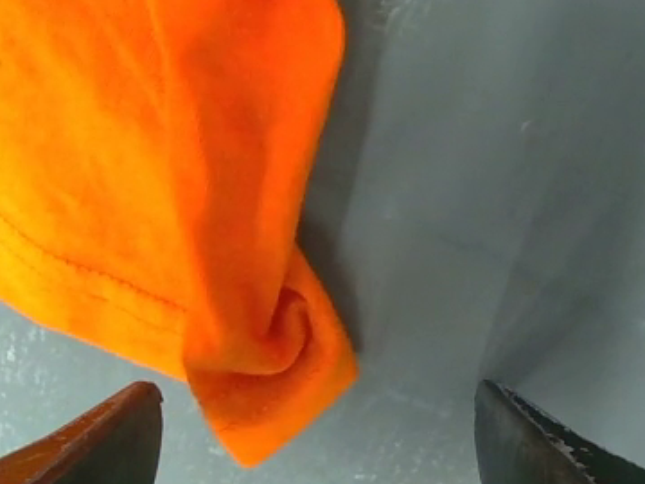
Compute the depth of the spot at pixel (611, 13) in camera coordinates.
Answer:
Estimated at 4.6 inches.
Range to the spot at pixel (193, 402)?
Answer:
Roughly 6.6 inches.
Please verify whether the lens is less than 3.4 inches from the spot at pixel (270, 335). True or false?
Answer:
False
What's the distance to the spot at pixel (505, 362) from the camera position?
Answer:
5.7 inches from the camera.
What's the range from the camera to the spot at pixel (369, 304)?
Answer:
Its depth is about 5.8 inches.
